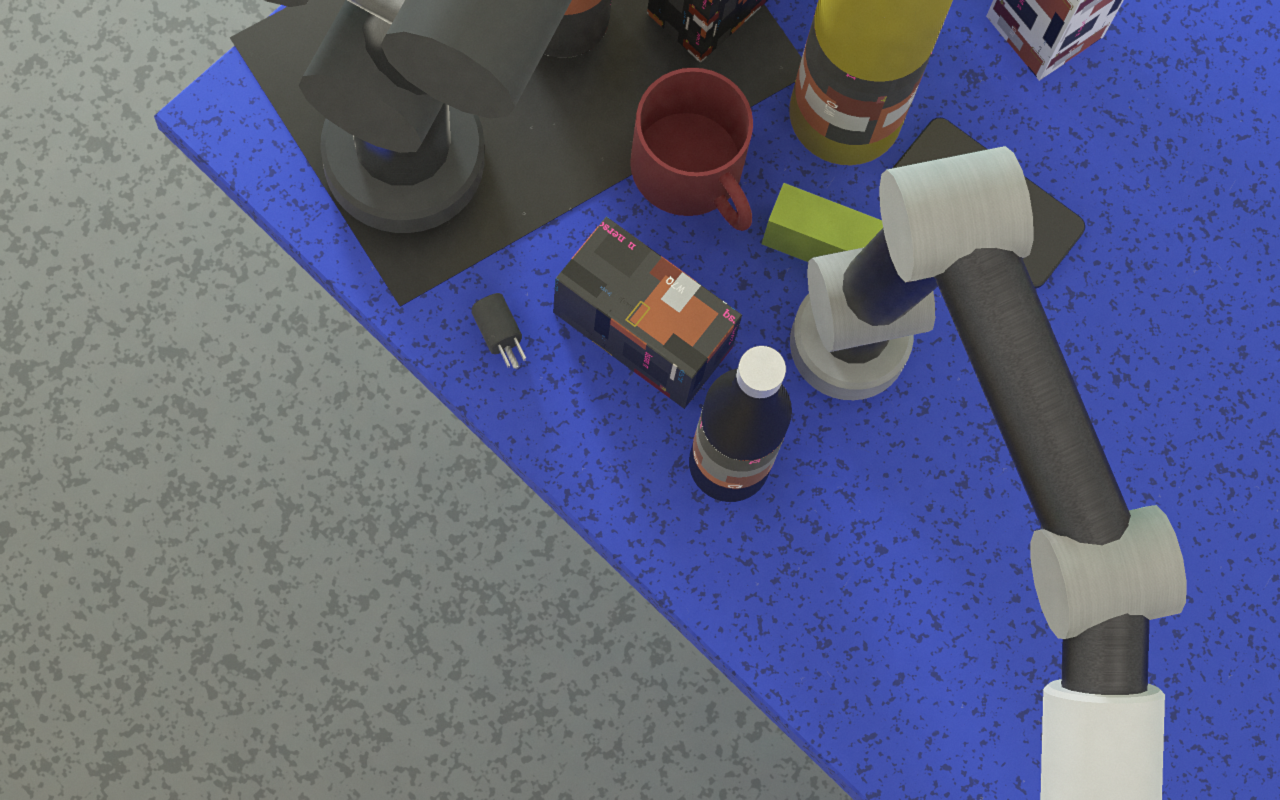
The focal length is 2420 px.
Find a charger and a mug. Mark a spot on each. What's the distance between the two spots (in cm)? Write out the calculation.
Charger: pixel (498, 327), depth: about 175.9 cm
Mug: pixel (693, 145), depth: about 183.7 cm
Gap across the image: about 20.1 cm
Depth gap = 183.7 - 175.9 = 7.8 cm
Distance = sqrt(gap across the image^2 + depth gap^2) = sqrt(20.1^2 + 7.8^2) = 21.6 cm
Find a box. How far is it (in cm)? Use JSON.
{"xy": [645, 312], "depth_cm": 172.0}
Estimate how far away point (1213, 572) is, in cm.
176.9
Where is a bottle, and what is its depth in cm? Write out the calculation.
Location: (741, 427)
Edge pixels: (702, 410), (783, 436)
Apparent size = sqrt((783 - 702)^2 + (436 - 410)^2) = 85 px
Actual size: about 5.7 cm
Depth = focal length * actual size / apparent size = 2420 * 5.7 / 85 = 162.3 cm
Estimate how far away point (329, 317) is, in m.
2.492
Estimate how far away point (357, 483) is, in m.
2.444
